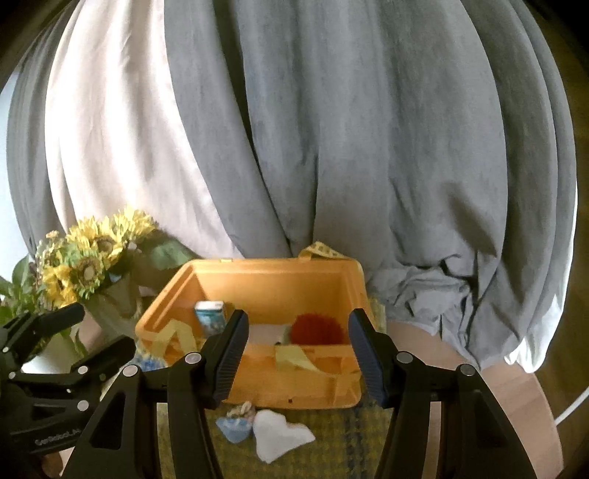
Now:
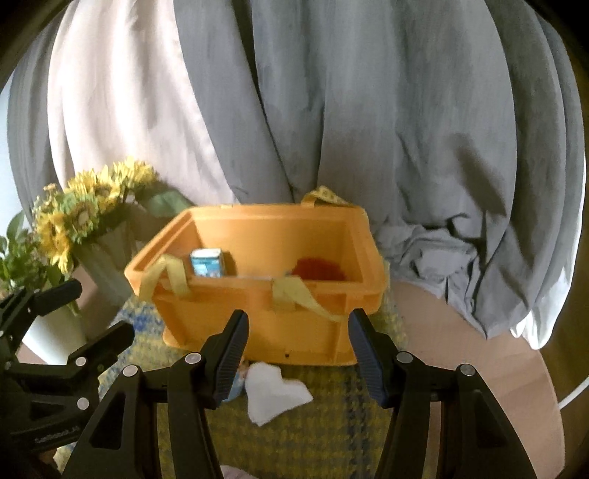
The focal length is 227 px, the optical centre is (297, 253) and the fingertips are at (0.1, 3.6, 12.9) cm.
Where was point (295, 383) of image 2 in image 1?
[298, 426]
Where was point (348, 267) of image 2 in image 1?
[344, 319]
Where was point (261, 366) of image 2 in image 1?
[267, 412]
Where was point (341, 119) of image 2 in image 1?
[335, 174]
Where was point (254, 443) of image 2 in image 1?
[264, 478]
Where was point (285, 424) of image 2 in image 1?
[291, 461]
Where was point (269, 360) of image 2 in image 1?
[274, 406]
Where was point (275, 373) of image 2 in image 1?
[280, 419]
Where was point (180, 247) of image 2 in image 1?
[184, 300]
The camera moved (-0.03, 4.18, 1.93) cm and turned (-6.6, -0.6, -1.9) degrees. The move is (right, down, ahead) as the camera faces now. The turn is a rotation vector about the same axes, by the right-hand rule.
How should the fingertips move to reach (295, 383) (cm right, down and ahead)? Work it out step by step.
Same point in image 1: (298, 426)
Lens distortion: too large to triangulate
Estimated depth ~ 22.2 cm
Right of the camera ~ -0.2 cm
Down from the camera ~ 14.3 cm
Offset = (right, down, depth) - fingertips = (-0.2, 14.3, 22.2) - (0.1, 3.6, 12.9) = (-0.3, 10.7, 9.3) cm
Would the fingertips close on that exact spot? no
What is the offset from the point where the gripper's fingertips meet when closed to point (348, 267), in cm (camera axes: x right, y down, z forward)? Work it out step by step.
Same point in image 1: (344, 319)
Lens distortion: too large to triangulate
Estimated depth ~ 30.3 cm
Right of the camera ~ 7.0 cm
Down from the camera ~ 1.9 cm
Offset = (right, down, depth) - fingertips = (7.0, 1.9, 30.3) - (0.1, 3.6, 12.9) = (6.9, -1.7, 17.4) cm
Would the fingertips close on that exact spot? no
